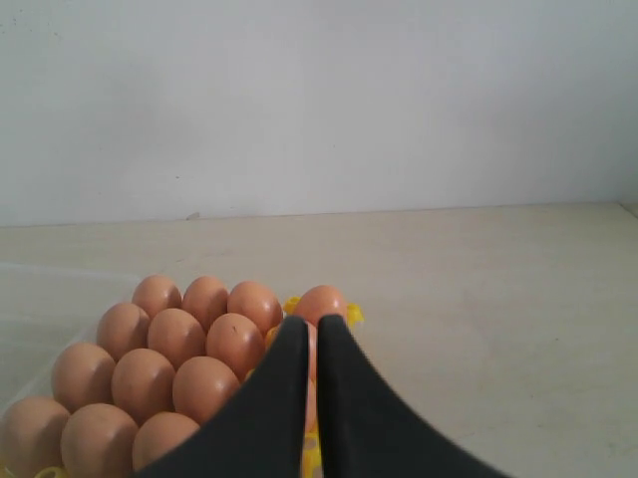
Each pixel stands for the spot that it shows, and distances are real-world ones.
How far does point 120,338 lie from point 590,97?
58.4cm

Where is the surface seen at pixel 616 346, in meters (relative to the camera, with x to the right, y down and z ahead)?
(0.253, 0.109, 0.421)

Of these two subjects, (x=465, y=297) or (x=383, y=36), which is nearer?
(x=465, y=297)

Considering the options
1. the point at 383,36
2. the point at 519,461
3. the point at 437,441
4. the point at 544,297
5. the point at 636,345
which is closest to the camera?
the point at 437,441

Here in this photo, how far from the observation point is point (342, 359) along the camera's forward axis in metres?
0.094

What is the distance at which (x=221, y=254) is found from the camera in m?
0.604

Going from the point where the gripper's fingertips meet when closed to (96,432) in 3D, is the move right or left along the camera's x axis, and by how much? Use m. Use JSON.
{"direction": "left", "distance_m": 0.126}

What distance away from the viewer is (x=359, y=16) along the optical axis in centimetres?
56.7

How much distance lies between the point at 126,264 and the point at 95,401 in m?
0.296

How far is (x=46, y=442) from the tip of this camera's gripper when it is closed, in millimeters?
254

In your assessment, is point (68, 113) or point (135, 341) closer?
point (135, 341)

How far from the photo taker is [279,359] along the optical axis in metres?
0.094

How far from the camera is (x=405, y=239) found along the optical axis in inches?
24.19

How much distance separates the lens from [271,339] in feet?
1.209

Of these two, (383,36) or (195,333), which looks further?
(383,36)

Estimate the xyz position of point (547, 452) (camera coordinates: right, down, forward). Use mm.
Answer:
(153, 157, 331)

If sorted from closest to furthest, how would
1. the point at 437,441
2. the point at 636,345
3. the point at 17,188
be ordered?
the point at 437,441 → the point at 636,345 → the point at 17,188

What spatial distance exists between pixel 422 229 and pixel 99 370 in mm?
423

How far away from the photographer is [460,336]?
440mm

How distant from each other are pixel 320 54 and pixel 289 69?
4.2cm

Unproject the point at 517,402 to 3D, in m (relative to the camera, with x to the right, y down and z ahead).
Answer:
(0.149, 0.138, 0.370)

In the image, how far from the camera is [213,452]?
6.6 cm

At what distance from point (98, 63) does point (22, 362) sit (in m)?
0.361

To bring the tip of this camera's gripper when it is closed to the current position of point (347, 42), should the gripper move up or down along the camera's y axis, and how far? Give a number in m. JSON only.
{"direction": "up", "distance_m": 0.240}

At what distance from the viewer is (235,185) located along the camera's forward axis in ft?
2.228

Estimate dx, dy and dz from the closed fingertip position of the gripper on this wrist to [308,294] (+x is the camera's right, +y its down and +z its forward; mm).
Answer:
(-7, 31, 285)

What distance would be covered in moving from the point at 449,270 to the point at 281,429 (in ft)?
1.618
